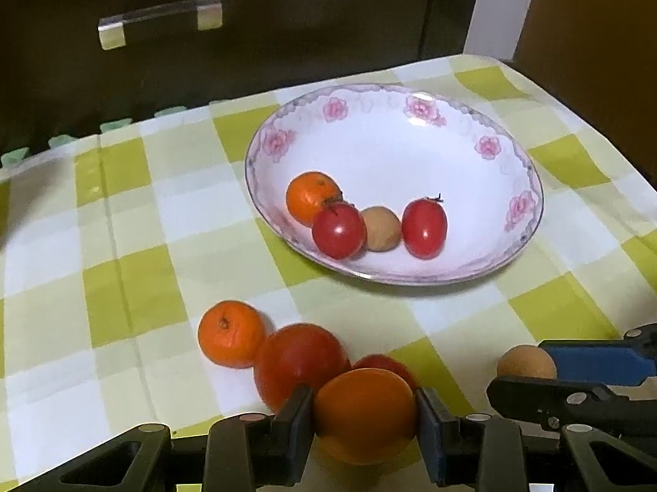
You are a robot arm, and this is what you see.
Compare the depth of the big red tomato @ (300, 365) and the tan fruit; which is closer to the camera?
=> Pretty sure it's the big red tomato.
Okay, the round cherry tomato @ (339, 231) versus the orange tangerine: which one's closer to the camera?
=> The orange tangerine.
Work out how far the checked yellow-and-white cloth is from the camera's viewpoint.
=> Estimated at 20.5cm.
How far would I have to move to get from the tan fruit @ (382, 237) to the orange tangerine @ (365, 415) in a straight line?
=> Looks like 13.2cm.
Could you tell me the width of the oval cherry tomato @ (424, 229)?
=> The oval cherry tomato @ (424, 229): about 2.5cm.
